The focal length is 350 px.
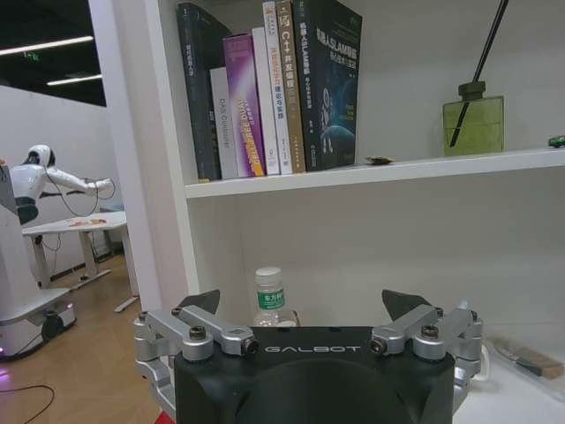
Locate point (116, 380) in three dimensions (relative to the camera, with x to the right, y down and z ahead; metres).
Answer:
(-0.904, 0.897, 1.873)

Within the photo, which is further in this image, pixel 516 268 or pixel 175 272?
pixel 175 272

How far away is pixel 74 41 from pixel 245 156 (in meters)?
5.283

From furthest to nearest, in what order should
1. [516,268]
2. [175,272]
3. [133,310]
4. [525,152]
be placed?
[133,310] → [175,272] → [516,268] → [525,152]

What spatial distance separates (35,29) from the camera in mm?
4424

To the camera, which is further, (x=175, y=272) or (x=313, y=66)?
(x=175, y=272)

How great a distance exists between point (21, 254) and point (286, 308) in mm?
2506

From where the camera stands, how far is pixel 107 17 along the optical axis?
2.247ft

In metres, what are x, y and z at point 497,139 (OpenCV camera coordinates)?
(0.344, -0.122, 0.552)

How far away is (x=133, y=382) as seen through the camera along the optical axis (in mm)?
1834

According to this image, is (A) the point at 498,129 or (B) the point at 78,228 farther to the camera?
(B) the point at 78,228

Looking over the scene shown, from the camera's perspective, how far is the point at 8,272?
86.69 inches

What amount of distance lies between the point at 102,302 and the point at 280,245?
2.924 meters

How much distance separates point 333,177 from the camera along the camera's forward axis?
1.455ft

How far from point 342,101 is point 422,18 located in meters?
0.210

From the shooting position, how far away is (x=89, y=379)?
191.3 centimetres

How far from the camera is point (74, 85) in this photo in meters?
5.027

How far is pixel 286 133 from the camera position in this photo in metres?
0.489

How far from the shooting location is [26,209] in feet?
7.950

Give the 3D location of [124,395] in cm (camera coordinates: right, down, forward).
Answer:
(-79.8, 90.8, 173.6)

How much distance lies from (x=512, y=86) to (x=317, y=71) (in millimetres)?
373

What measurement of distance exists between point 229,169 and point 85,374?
203.2 cm

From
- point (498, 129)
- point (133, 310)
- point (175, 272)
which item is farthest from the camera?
point (133, 310)
